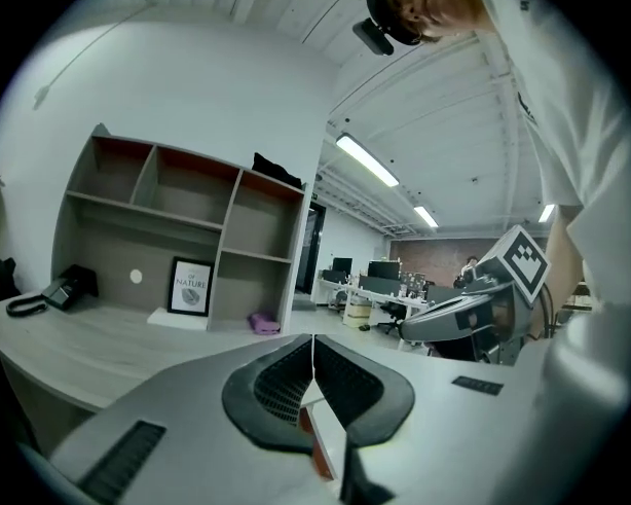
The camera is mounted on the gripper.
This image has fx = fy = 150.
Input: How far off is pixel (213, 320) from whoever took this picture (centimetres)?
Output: Depth: 48.7 cm.
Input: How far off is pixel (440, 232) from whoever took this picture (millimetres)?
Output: Its depth is about 4033 mm.
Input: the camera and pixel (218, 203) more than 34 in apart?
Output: no
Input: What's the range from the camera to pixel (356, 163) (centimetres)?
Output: Maybe 236.2 cm.
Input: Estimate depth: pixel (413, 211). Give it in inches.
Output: The depth is 138.8 in.
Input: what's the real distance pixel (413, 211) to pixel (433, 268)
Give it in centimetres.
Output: Looks like 200.3 cm.
